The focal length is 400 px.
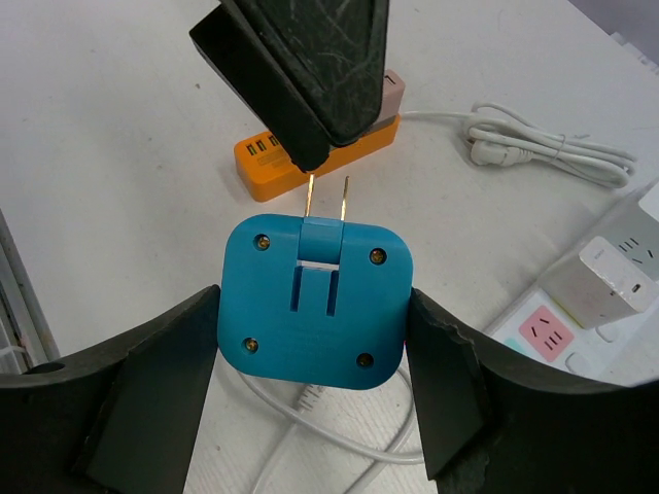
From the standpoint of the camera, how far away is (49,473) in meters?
0.063

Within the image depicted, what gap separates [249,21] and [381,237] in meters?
0.075

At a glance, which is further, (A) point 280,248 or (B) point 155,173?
(B) point 155,173

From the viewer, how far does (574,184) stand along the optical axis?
41.1 cm

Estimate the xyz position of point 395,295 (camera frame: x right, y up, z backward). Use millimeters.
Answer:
(22, -14, -135)

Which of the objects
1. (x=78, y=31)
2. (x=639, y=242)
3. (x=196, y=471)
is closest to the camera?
(x=196, y=471)

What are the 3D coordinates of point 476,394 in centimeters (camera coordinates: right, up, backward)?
(2.8, -2.7, -7.7)

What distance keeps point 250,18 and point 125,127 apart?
0.363 m

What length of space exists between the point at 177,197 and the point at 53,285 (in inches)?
4.83

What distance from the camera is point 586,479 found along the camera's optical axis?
0.166 feet

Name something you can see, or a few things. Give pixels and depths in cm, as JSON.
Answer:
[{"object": "blue plug", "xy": [318, 297], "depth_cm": 13.5}, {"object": "orange power strip", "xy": [270, 169], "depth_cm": 34.9}]

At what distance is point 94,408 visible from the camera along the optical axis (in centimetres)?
6.9

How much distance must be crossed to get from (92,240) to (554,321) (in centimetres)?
38.6

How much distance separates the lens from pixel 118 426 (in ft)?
0.253

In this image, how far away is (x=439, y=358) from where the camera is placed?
104 millimetres

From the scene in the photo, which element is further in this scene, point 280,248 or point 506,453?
point 280,248

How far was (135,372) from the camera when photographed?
8.4 cm

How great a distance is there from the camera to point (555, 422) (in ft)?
0.169
